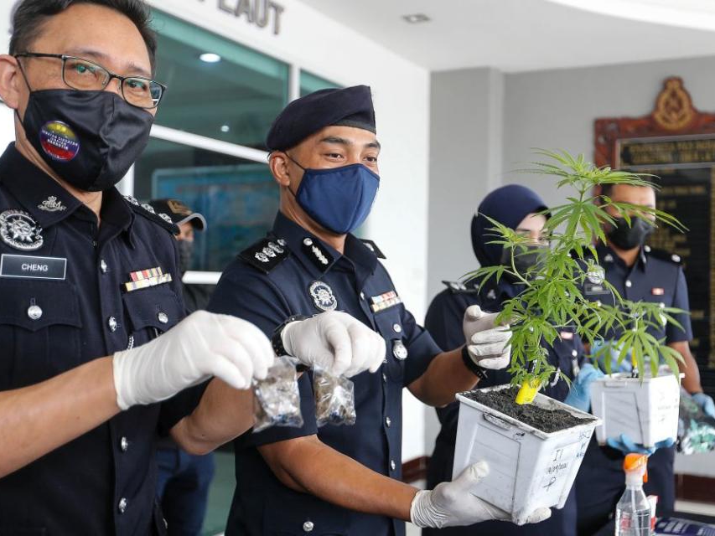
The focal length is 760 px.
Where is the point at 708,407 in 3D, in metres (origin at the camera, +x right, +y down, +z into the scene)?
(1.13, 0.45, 2.44)

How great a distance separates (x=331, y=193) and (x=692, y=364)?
243 centimetres

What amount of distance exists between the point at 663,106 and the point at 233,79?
3.35 m

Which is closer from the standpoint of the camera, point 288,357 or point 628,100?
point 288,357

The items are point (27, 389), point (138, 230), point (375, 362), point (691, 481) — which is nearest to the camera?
point (27, 389)

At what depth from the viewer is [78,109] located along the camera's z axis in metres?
1.21

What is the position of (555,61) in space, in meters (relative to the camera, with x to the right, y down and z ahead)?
(1.55, -1.62, 5.96)

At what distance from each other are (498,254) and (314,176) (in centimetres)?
98

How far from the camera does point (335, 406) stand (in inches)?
44.0

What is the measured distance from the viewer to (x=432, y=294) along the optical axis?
6.20 m

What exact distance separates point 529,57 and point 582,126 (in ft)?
2.29

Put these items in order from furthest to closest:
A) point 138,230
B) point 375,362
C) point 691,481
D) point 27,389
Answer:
point 691,481 > point 138,230 > point 375,362 > point 27,389

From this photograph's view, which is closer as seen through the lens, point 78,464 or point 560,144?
point 78,464

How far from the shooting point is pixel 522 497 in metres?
1.21

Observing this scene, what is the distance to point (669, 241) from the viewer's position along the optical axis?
5.69 m

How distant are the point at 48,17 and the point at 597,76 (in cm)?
544

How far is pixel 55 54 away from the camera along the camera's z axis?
1209mm

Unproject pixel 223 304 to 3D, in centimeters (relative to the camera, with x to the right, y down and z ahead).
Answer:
(-29, 8, 162)

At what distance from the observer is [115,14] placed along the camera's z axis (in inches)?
49.8

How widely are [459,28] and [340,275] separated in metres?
3.86

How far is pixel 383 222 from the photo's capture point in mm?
5637

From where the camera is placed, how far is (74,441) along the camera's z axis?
3.92 ft

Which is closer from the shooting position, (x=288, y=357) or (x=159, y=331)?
(x=288, y=357)
